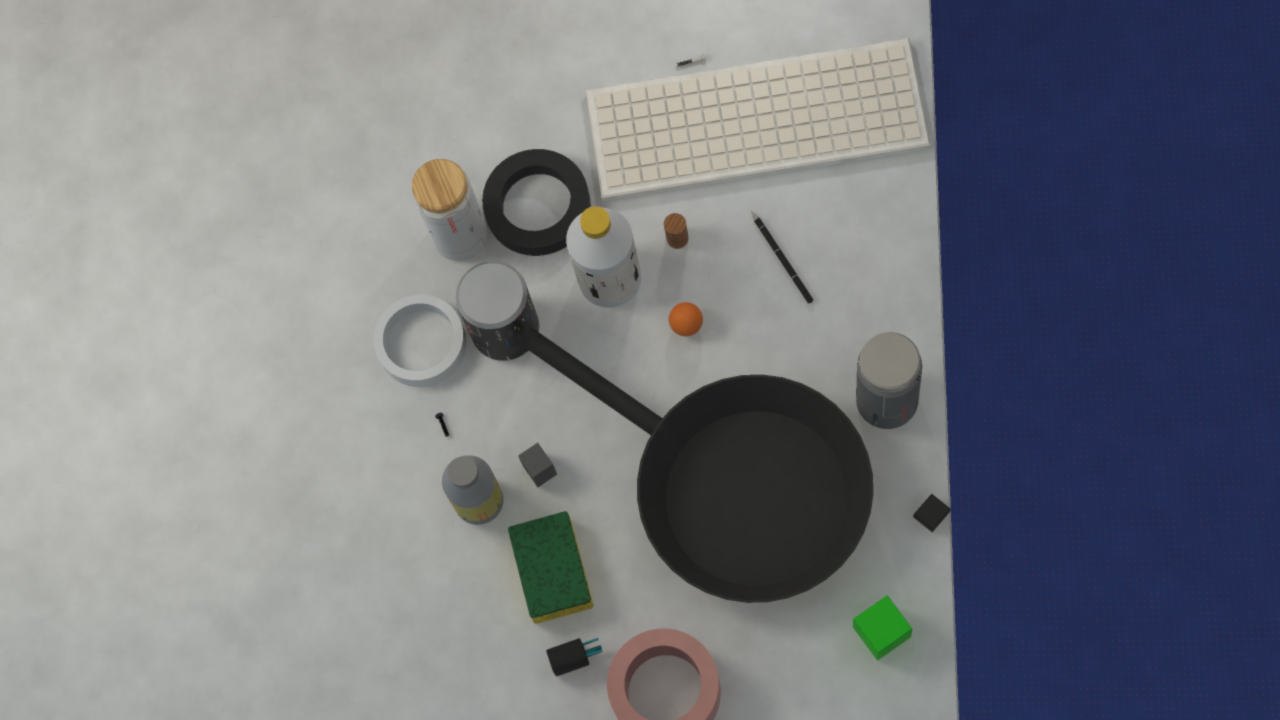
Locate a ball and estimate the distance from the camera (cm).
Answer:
[685, 319], 238.6 cm

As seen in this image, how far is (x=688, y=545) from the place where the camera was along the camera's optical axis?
2340 millimetres

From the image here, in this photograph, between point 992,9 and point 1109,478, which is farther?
point 992,9

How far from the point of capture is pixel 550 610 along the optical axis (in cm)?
230.0

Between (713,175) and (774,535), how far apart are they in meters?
0.402

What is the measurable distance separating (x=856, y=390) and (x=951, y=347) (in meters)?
1.005

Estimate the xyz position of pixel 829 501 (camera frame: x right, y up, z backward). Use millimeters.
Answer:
(194, -145, -2343)

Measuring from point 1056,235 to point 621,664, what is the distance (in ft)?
4.435

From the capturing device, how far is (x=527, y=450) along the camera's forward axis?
2349mm

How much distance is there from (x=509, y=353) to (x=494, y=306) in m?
0.088

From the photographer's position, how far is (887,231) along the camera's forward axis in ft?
7.997

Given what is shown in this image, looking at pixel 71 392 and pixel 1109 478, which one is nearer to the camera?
pixel 71 392

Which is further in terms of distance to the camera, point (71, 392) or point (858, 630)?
point (71, 392)

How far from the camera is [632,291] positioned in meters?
2.422

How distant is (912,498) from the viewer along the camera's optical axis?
2342mm

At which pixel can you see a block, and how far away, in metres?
(931,512), 2.321 metres

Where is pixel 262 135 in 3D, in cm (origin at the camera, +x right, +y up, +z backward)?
(-41.9, 24.9, -253.3)

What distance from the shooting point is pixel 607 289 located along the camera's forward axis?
238.3 cm

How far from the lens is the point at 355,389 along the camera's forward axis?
2428 mm
